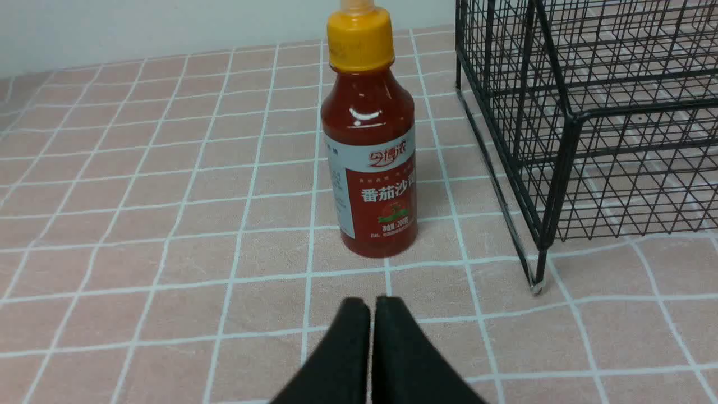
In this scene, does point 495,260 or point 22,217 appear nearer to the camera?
point 495,260

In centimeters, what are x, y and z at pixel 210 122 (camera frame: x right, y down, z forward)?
(-13.6, -7.7, 45.7)

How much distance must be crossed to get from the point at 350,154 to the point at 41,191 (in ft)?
0.92

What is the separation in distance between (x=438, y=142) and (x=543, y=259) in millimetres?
164

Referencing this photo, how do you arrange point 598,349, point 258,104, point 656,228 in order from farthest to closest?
1. point 258,104
2. point 656,228
3. point 598,349

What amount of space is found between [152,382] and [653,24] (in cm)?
55.7

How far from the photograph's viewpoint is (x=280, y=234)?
341 mm

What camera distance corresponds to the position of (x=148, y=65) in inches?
21.84

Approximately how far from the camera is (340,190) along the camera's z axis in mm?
294

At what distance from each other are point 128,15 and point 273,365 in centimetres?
43.9

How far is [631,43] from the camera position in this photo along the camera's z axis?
495mm

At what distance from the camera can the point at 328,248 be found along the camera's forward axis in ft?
1.07

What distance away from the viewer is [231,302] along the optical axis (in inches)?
11.89

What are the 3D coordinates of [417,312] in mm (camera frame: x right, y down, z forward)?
(32, 59, 285)

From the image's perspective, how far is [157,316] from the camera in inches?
11.76

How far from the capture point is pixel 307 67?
1.707 ft

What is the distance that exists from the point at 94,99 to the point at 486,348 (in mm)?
451

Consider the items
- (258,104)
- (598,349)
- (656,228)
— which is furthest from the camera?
(258,104)

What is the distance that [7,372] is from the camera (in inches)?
10.97

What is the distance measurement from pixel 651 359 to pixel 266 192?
26.2 cm

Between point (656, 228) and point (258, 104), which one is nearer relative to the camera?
point (656, 228)

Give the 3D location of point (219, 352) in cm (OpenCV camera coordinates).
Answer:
(-7.7, 7.9, 27.7)

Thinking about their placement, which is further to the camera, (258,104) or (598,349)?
(258,104)
